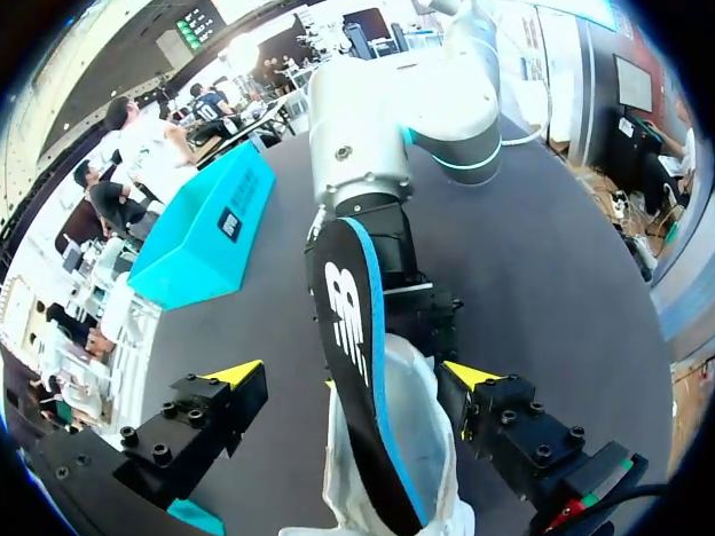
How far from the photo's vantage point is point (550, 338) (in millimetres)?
191

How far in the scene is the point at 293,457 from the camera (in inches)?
8.28

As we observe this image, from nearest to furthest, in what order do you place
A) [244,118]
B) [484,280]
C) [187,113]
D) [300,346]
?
[484,280] → [300,346] → [244,118] → [187,113]

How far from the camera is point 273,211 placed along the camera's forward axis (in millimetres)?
509

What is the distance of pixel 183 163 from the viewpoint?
1110 mm

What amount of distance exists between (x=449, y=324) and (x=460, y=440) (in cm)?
12.2

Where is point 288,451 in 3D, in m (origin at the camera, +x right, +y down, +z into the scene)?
(-0.081, 0.216, 0.216)

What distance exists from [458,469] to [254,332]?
12.71 inches

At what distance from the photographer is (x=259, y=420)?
24.9 centimetres

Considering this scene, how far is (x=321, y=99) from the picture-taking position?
201 mm

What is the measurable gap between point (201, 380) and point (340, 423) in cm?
12.0

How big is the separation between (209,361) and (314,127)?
0.38m

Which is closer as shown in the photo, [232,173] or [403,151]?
[403,151]

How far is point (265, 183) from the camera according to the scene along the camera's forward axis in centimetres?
55.2

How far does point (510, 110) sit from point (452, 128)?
84.08 inches

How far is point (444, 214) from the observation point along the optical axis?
33.6 centimetres

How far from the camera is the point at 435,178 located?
0.39 metres

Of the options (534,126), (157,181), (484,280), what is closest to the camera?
(484,280)

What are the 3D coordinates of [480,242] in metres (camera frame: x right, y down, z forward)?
(0.162, -0.034, 0.289)

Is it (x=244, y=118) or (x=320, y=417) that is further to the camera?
(x=244, y=118)

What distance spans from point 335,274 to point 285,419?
0.23 meters

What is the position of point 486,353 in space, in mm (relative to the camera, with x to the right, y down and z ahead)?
(134, 87, 214)

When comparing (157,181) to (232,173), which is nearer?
(232,173)
